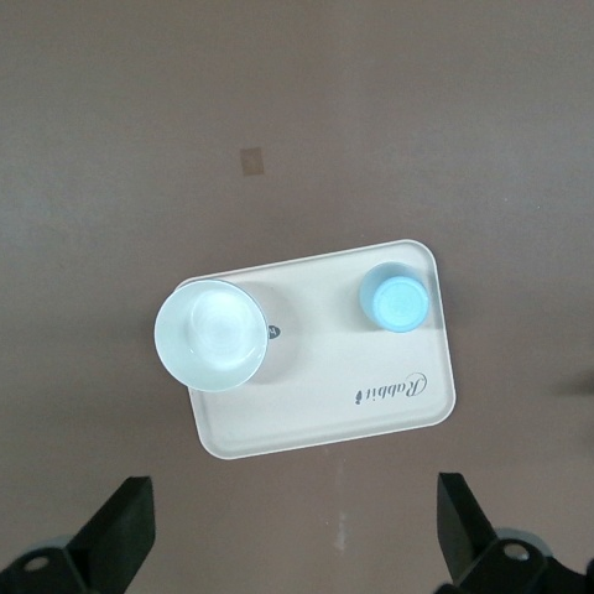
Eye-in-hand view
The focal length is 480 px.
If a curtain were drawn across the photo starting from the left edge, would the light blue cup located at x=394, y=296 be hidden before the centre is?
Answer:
no
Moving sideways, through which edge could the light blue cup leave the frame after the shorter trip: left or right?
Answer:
right
